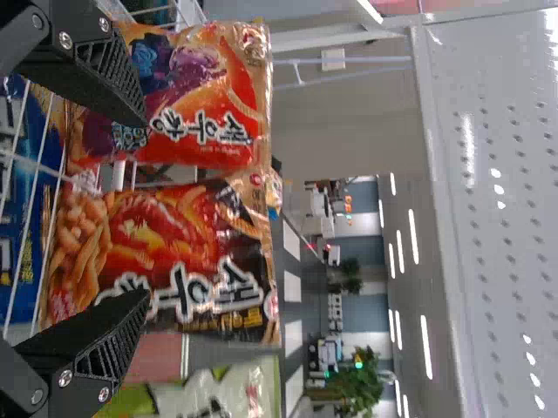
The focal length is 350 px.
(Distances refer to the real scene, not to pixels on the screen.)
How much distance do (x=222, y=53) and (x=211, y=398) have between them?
0.32 meters

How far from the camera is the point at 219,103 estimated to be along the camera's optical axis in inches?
12.99

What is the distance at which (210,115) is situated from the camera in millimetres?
327

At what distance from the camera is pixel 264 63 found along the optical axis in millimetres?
358

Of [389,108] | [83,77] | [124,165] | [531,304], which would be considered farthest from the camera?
[389,108]

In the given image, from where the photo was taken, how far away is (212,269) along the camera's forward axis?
0.961ft

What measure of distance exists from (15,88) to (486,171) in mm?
449

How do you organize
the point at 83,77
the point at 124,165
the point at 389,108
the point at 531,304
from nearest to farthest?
1. the point at 83,77
2. the point at 531,304
3. the point at 124,165
4. the point at 389,108

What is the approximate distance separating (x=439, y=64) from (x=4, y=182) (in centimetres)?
43.7

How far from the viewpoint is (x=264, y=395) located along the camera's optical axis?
31.1cm

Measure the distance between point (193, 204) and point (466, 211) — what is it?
24.9cm

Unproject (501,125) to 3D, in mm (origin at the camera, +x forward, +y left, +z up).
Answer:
(327, -210, 78)

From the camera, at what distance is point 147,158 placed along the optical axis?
0.33m

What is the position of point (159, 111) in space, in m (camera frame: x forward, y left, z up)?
(0.314, 0.113, 0.089)

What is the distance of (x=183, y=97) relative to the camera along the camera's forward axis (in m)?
0.32

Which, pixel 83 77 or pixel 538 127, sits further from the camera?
pixel 538 127

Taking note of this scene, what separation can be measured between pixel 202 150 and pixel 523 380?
1.112 feet

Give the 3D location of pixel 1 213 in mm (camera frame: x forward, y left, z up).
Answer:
(308, 255, -6)

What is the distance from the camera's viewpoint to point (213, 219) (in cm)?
30.5

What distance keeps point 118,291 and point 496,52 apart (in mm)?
423

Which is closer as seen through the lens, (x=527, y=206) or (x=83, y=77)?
(x=83, y=77)

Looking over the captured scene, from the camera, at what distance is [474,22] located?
0.36m
